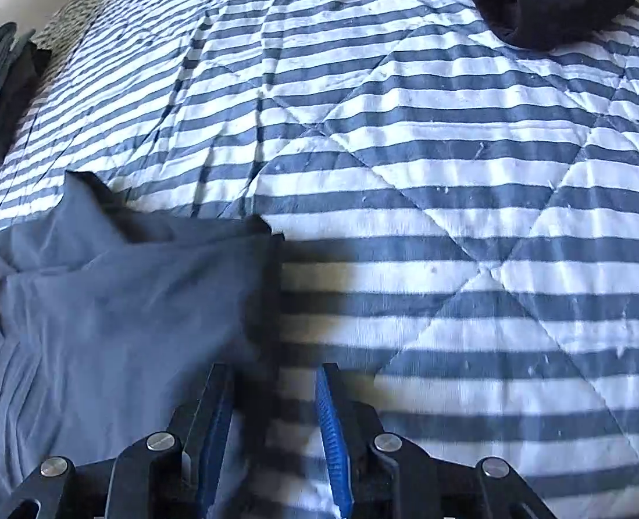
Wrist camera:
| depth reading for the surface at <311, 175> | 159 mm |
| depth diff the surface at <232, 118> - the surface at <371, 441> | 109 mm |
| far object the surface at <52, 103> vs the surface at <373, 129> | The surface at <52, 103> |
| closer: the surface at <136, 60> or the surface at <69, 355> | The surface at <69, 355> |
